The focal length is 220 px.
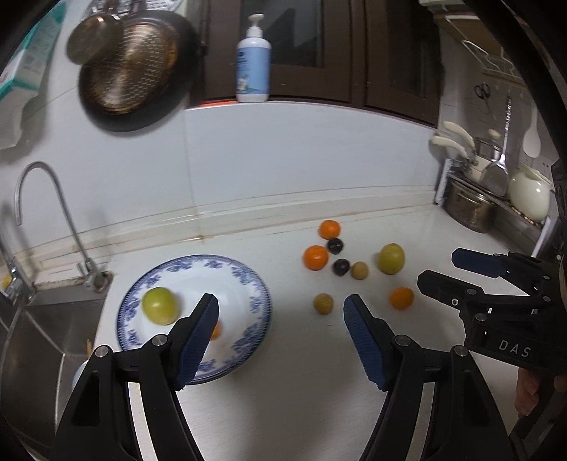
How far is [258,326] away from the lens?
24.2 cm

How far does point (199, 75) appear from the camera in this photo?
0.31m

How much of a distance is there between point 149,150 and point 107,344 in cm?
31.6

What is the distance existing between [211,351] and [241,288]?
10.3 cm

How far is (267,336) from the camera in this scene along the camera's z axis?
0.24 m

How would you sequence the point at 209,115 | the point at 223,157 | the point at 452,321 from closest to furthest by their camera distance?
the point at 452,321 < the point at 209,115 < the point at 223,157

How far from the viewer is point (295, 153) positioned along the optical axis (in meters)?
0.40

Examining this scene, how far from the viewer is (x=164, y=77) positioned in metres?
0.22

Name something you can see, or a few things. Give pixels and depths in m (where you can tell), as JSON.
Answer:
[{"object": "utensil rack", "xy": [489, 199]}, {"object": "steel sink", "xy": [32, 340]}, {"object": "blue-patterned plate", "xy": [213, 263], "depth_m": 0.337}, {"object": "green fruit", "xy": [160, 306], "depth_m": 0.225}]

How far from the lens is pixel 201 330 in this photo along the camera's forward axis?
0.289ft

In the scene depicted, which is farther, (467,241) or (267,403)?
(467,241)

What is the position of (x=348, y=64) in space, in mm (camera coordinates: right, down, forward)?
(158, -416, 374)

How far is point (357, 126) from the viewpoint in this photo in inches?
15.90

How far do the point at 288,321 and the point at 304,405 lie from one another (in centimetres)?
11.1

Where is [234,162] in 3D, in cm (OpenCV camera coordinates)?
(-8.6, -14.3, 37.4)

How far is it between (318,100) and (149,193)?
1.337 ft

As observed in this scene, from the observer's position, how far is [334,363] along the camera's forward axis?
21.2 cm
